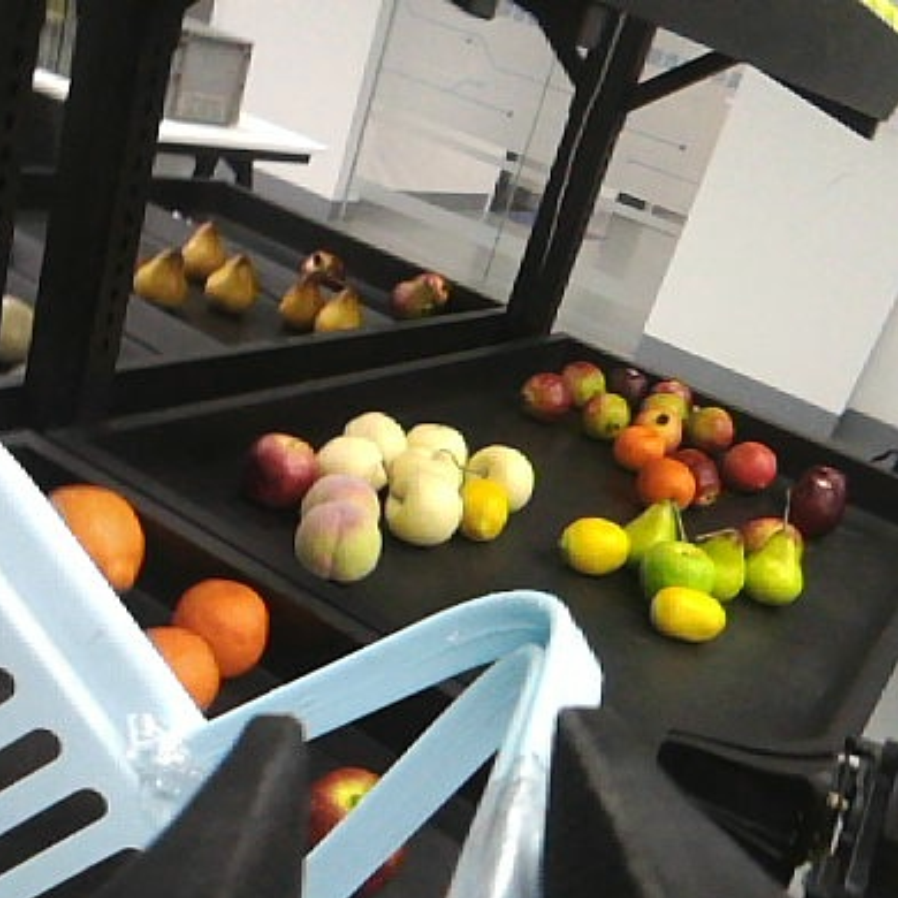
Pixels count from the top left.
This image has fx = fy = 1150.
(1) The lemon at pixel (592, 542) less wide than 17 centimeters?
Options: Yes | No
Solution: Yes
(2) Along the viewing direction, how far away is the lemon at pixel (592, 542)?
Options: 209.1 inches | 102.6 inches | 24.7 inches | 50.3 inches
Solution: 50.3 inches
